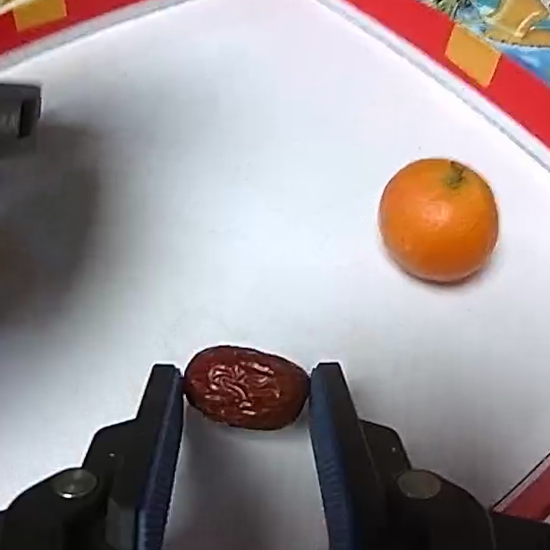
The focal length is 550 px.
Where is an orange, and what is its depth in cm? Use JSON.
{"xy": [438, 208], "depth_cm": 13.6}
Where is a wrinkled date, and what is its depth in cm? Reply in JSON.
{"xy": [235, 386], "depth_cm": 11.5}
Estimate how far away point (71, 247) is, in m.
0.17
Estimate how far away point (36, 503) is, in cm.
6.8
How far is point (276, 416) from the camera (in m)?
0.12
